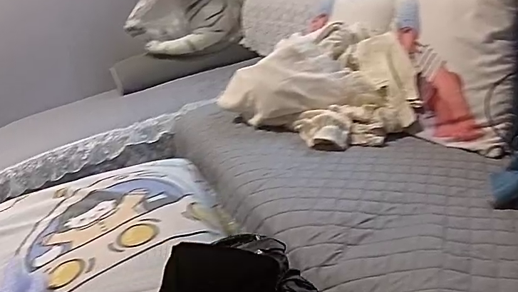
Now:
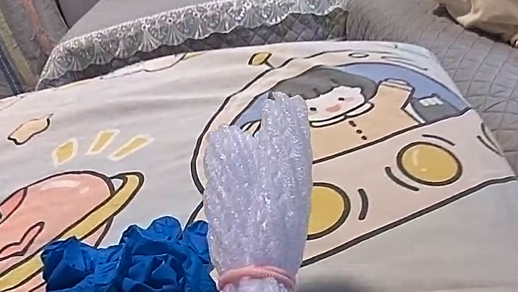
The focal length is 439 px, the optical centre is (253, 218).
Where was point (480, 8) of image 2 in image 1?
[261, 109]
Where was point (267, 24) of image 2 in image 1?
[109, 158]
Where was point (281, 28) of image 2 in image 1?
[121, 160]
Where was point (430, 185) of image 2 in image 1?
[131, 247]
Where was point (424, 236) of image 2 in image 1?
[118, 274]
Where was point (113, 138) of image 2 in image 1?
out of view
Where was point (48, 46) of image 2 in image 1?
out of view
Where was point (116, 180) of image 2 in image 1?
out of view
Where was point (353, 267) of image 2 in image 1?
out of view
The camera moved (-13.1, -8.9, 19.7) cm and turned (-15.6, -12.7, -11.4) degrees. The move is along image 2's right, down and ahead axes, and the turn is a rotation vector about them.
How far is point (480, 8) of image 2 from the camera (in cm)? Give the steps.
In image 1: (261, 109)
Lens distortion: too large to triangulate
Depth by eye ≈ 71.0 cm
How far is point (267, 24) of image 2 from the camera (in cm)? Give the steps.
In image 1: (109, 158)
Lens distortion: too large to triangulate
Depth by eye ≈ 117.6 cm
